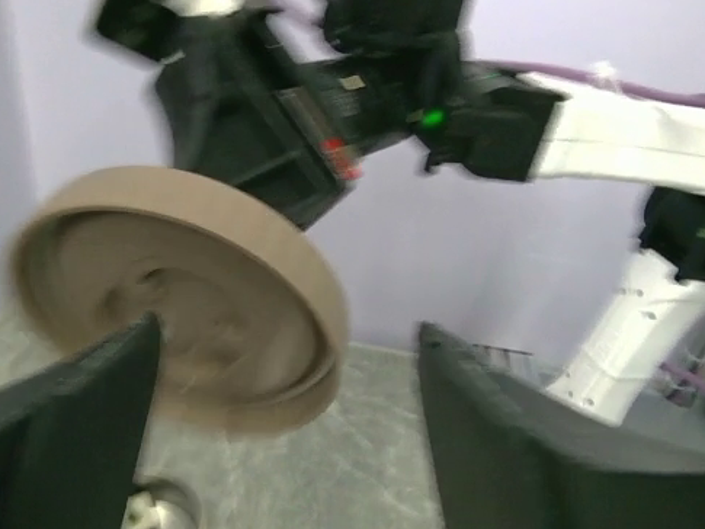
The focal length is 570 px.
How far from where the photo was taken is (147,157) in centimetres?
79.9

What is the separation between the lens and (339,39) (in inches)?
11.92

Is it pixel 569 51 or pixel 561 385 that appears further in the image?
pixel 569 51

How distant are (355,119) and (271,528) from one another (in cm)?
46.8

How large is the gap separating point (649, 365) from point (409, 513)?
0.29 meters

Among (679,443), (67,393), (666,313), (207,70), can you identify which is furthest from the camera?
(679,443)

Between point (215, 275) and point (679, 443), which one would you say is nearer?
point (215, 275)

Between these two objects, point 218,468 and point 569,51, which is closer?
point 218,468

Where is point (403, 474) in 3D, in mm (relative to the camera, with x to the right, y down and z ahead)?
(59, 248, 676)

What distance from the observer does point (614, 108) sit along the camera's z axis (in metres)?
0.36

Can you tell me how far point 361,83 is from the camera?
0.30 meters

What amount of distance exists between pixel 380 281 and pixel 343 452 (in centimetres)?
27.7

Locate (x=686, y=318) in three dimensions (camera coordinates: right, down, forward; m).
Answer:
(0.275, 0.045, 0.488)

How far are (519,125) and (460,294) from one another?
55.0 cm

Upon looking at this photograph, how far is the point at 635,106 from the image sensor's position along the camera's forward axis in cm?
36.9

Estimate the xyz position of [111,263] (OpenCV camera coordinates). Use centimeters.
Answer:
(-7.8, 0.0, 17.8)

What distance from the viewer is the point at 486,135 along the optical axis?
336mm

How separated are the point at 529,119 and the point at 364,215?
1.589ft

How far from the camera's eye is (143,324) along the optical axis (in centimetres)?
13.4

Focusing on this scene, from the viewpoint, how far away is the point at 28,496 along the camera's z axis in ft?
0.26

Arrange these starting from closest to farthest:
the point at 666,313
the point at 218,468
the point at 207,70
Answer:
1. the point at 207,70
2. the point at 666,313
3. the point at 218,468

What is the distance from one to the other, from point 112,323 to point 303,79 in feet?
0.43

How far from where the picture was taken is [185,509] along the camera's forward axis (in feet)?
1.92
